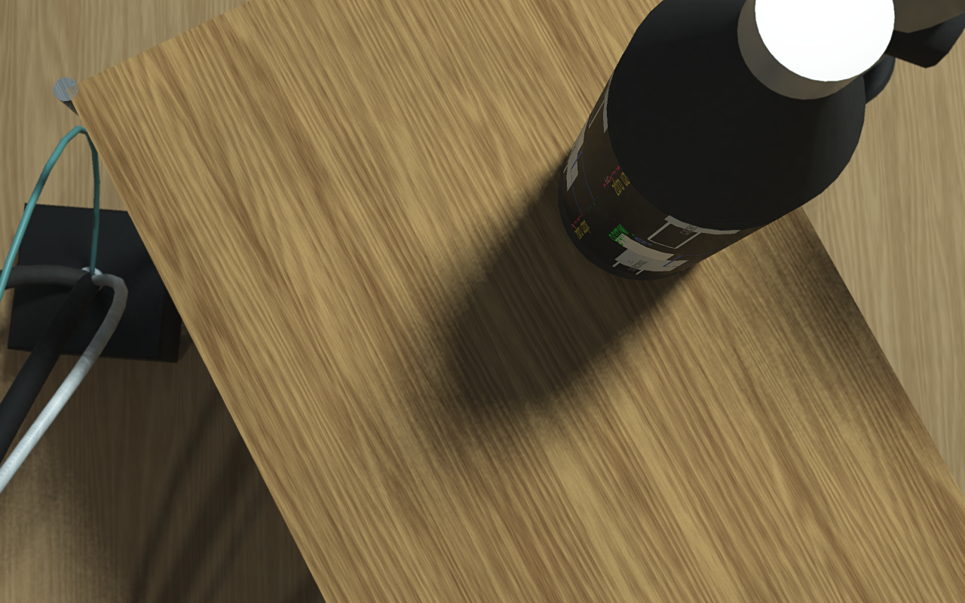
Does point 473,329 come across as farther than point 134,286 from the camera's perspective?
No

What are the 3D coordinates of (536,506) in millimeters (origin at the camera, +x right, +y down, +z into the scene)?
(21, 78, 391)

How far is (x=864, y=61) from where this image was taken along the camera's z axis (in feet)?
0.715

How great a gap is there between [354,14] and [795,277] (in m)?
0.203

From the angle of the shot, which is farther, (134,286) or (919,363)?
(919,363)

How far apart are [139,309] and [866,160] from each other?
513 millimetres

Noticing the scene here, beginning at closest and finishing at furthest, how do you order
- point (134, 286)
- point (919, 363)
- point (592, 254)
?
point (592, 254)
point (134, 286)
point (919, 363)

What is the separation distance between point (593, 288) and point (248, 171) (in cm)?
14.2

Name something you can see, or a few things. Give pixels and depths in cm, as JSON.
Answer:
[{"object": "bottle", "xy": [718, 127], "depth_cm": 25.0}]

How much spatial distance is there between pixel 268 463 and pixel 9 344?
0.339m

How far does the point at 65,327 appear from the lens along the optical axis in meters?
0.586

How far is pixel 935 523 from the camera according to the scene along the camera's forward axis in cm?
39.9

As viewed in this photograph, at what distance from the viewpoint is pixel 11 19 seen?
71.6cm

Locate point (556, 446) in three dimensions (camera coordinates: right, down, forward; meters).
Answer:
(0.029, 0.056, 0.394)

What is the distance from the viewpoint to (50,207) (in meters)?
0.656

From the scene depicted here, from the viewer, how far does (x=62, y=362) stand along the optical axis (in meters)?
0.694

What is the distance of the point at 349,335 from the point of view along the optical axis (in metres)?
0.395

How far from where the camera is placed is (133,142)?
15.68 inches
